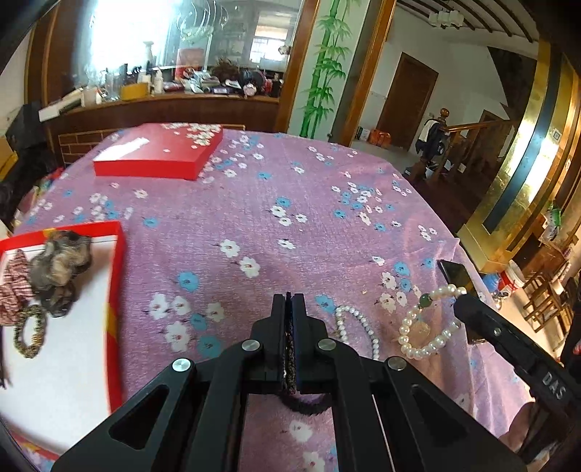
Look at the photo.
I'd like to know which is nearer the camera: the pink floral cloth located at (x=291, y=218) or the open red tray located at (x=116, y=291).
The open red tray
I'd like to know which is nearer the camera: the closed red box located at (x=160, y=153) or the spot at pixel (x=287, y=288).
The spot at pixel (x=287, y=288)
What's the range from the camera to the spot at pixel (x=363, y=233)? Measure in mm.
~342 mm
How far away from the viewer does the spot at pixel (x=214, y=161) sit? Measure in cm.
~41.5 cm
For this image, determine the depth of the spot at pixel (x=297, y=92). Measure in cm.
~74.8 cm
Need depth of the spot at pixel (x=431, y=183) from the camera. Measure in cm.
~243.4 cm
